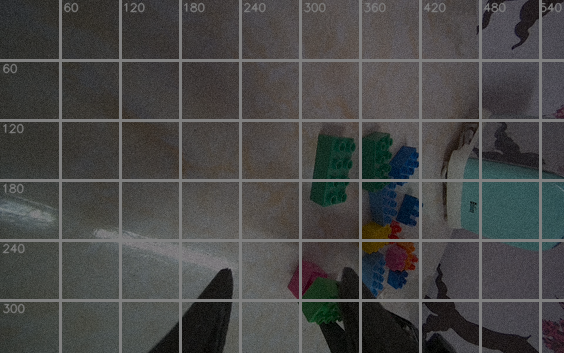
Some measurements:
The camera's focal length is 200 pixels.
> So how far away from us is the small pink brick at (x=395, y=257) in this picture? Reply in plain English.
The distance between the lens and the small pink brick at (x=395, y=257) is 35 cm.
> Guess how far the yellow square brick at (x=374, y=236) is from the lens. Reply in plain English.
From the viewpoint of this photo, the yellow square brick at (x=374, y=236) is 27 cm away.
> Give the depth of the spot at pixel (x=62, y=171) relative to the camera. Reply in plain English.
The camera is separated from the spot at pixel (x=62, y=171) by 9 cm.
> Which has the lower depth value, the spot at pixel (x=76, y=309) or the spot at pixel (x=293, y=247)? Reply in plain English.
For the spot at pixel (x=76, y=309) versus the spot at pixel (x=293, y=247), closer to the camera is the spot at pixel (x=76, y=309).
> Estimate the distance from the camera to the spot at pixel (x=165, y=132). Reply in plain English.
The depth of the spot at pixel (x=165, y=132) is 11 cm.
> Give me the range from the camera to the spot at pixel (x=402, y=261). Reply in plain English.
From the viewpoint of this photo, the spot at pixel (x=402, y=261) is 35 cm away.
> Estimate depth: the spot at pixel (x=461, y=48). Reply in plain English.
The range from the camera to the spot at pixel (x=461, y=48) is 36 cm.
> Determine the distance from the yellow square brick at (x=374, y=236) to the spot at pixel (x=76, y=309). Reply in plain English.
The straight-line distance between the yellow square brick at (x=374, y=236) and the spot at pixel (x=76, y=309) is 29 cm.
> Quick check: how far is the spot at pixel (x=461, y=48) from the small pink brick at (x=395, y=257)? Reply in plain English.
The spot at pixel (x=461, y=48) and the small pink brick at (x=395, y=257) are 37 cm apart.
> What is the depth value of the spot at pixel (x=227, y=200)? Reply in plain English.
Relative to the camera, the spot at pixel (x=227, y=200) sits at a depth of 15 cm.
